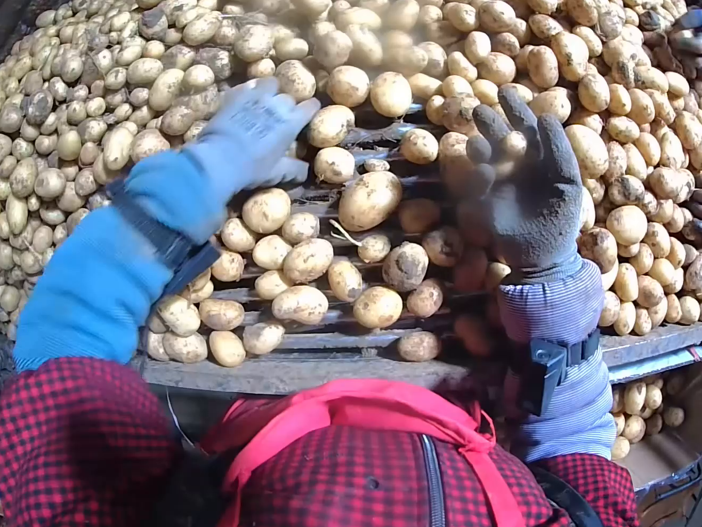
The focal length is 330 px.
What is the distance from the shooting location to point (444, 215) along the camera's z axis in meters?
0.343

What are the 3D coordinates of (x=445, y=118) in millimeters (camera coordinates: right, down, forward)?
(103, -158, 322)

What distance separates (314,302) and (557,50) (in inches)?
16.48

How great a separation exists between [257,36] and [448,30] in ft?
0.769

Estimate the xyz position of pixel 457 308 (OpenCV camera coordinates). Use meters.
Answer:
(0.127, 0.052, 0.374)

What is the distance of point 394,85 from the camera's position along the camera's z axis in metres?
0.330

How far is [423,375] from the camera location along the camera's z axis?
0.328m

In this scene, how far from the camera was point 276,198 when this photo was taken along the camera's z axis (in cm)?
36.0

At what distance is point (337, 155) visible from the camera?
0.348 m

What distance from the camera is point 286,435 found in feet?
0.591

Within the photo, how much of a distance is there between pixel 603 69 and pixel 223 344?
2.086 feet

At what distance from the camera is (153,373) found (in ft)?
1.232

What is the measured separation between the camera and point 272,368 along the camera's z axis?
0.364 metres

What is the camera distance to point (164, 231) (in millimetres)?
231

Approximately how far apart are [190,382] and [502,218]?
0.402 metres

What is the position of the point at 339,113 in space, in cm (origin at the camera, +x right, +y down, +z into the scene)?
(-1.2, -16.6, 33.6)

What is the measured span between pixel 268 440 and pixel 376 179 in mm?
261

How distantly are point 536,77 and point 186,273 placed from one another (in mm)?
446
